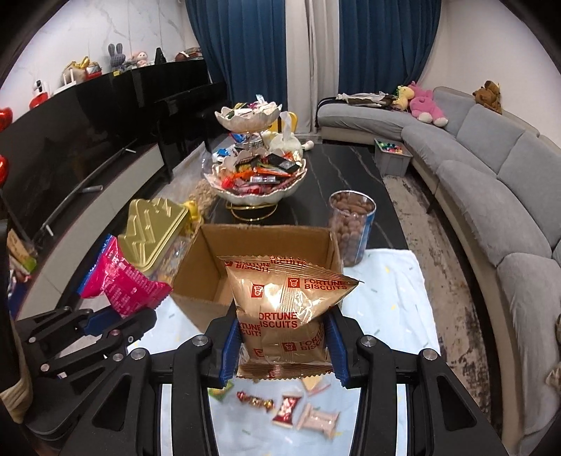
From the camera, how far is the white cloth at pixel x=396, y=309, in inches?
15.1 in.

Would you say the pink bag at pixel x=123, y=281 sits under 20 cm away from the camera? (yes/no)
Yes.

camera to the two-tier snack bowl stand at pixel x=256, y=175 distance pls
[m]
0.533 m.

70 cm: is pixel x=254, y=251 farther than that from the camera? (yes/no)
No.

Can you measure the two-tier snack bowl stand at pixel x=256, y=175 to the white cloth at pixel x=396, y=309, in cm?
45.4 cm.

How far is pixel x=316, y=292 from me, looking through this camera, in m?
0.094 m.

